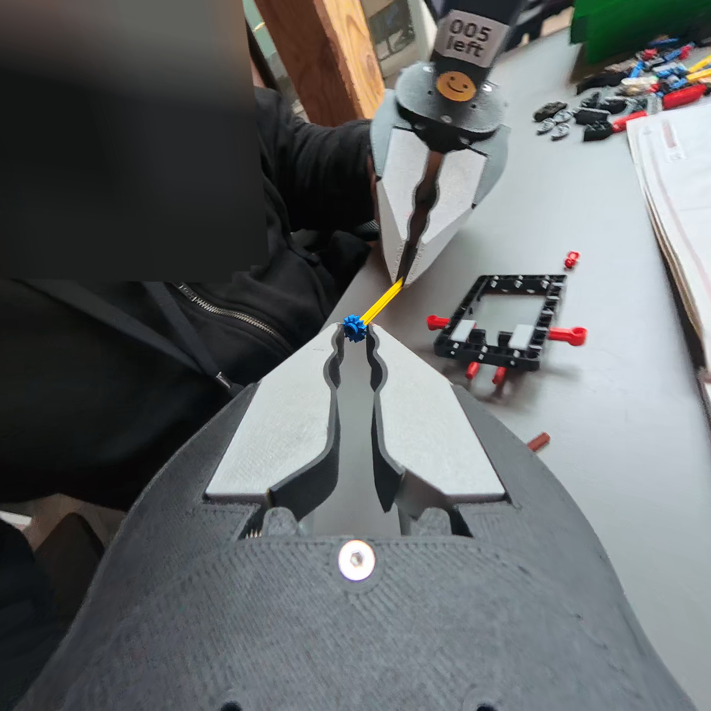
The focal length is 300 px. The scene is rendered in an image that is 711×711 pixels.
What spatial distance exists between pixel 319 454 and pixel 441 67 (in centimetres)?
26.1

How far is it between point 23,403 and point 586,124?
53.4cm

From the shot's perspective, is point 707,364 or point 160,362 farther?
point 160,362

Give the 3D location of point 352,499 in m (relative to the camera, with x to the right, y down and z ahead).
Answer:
(-0.002, 0.083, 0.172)

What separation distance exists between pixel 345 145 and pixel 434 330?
9.14 inches

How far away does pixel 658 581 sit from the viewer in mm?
106

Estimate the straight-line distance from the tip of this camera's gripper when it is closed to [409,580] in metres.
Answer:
0.117

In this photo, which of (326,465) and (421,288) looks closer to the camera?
(326,465)

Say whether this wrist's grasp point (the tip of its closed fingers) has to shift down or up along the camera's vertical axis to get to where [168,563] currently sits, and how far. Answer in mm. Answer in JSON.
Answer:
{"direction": "down", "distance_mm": 51}

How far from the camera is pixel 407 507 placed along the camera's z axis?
72mm

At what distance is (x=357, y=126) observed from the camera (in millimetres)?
315

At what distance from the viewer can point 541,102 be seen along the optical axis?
36.8 centimetres

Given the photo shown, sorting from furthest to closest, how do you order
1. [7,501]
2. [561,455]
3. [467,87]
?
[7,501] > [467,87] > [561,455]

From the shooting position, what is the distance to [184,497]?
0.063 m

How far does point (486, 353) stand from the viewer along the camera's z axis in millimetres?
161

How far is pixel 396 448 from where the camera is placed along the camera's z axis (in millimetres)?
74

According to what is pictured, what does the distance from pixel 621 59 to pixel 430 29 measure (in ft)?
14.602

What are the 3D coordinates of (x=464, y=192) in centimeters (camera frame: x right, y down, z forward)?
(6.7, -10.0, 18.3)

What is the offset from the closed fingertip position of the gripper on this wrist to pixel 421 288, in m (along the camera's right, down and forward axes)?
(0.057, -0.044, 0.105)

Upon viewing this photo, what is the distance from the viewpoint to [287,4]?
26.80 inches

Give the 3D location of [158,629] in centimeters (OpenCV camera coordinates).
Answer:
(-2.8, 3.9, 4.2)

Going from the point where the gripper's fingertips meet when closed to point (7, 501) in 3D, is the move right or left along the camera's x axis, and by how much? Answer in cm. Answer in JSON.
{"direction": "left", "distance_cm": 26.9}

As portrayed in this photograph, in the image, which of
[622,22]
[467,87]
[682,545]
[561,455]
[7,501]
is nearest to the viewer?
[682,545]

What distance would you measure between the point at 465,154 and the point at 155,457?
0.346 meters

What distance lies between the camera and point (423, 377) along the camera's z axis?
3.89 inches

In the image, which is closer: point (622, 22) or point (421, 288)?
point (421, 288)

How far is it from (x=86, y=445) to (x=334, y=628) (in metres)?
0.279
